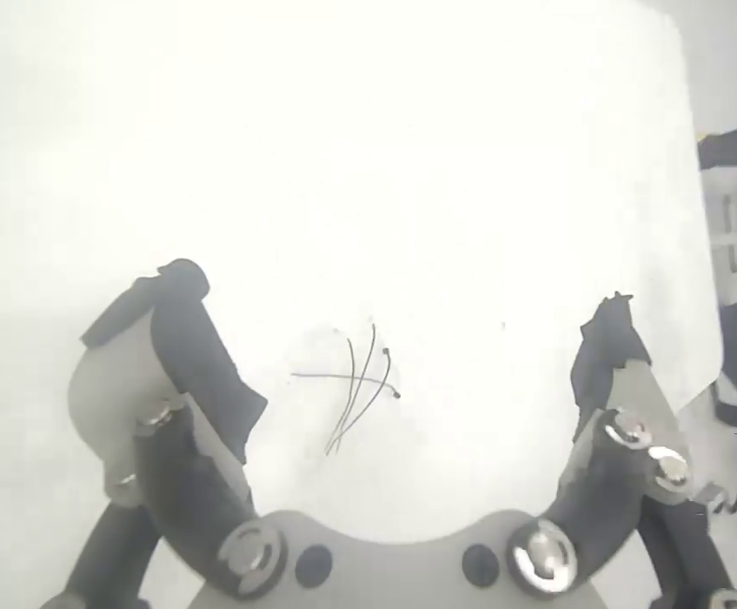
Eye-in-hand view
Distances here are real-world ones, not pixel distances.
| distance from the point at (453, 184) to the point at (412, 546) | 32.4 centimetres |
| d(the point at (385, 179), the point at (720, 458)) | 259.6 centimetres |
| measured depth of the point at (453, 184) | 34.1 centimetres |
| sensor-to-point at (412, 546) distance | 6.2 centimetres |
